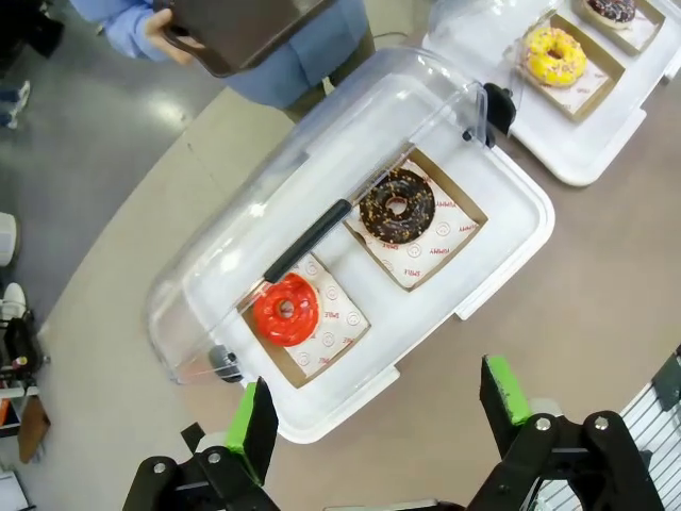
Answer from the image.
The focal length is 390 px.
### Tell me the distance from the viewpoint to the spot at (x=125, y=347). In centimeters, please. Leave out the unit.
171.5

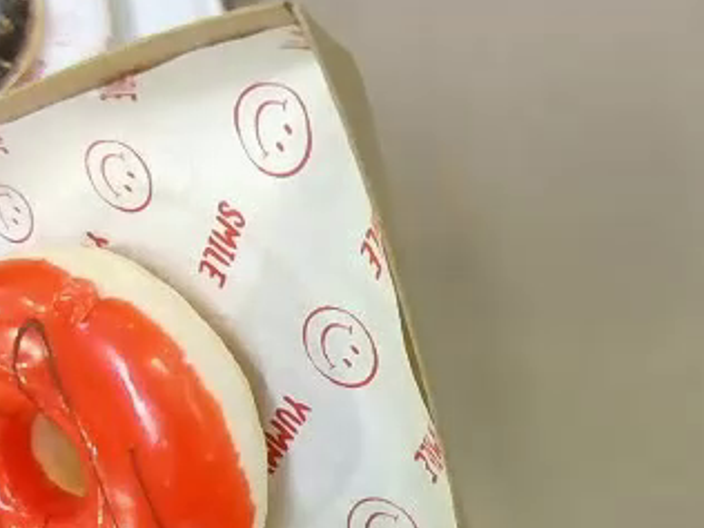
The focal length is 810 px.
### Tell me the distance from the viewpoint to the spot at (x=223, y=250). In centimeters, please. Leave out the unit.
16.1

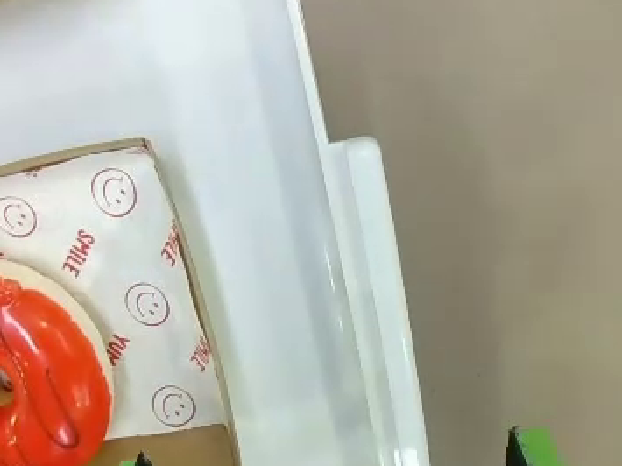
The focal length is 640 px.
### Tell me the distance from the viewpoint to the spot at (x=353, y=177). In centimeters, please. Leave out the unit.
19.6

